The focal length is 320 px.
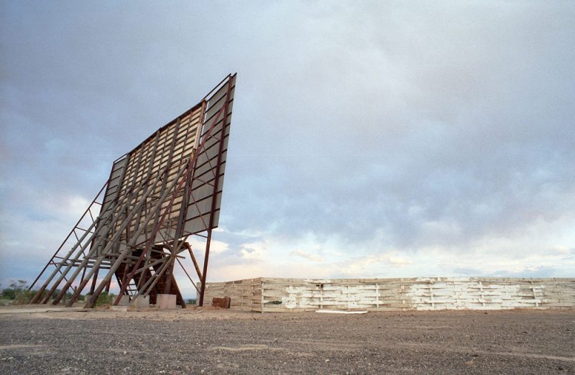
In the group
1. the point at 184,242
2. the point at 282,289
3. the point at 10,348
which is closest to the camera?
the point at 10,348

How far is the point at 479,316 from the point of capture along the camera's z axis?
12125mm

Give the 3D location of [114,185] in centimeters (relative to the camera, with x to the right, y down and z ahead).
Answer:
(-1602, -17, 3003)

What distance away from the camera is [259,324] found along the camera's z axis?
30.1ft

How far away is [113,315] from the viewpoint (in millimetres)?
11047

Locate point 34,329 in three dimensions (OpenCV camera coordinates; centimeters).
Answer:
(-559, 314, 717)

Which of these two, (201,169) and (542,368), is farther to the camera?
(201,169)

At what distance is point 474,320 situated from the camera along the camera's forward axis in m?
10.5

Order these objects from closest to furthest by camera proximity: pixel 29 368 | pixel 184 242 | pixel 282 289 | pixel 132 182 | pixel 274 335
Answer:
pixel 29 368 < pixel 274 335 < pixel 282 289 < pixel 184 242 < pixel 132 182

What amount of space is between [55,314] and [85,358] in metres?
9.05

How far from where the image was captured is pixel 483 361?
4.69 m

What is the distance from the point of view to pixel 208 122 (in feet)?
71.4

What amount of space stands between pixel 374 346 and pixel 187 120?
21125 millimetres

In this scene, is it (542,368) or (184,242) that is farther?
(184,242)

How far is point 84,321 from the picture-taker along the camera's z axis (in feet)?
29.4

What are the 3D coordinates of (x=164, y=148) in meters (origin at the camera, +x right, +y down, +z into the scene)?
(-9.15, -2.93, 24.20)

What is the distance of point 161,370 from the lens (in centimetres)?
389

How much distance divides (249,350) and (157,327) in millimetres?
3587

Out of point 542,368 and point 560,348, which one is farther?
point 560,348

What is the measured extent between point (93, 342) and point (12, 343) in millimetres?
1283

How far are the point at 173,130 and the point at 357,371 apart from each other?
23.4 meters

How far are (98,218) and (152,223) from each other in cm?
723

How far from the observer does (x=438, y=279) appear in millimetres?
15445
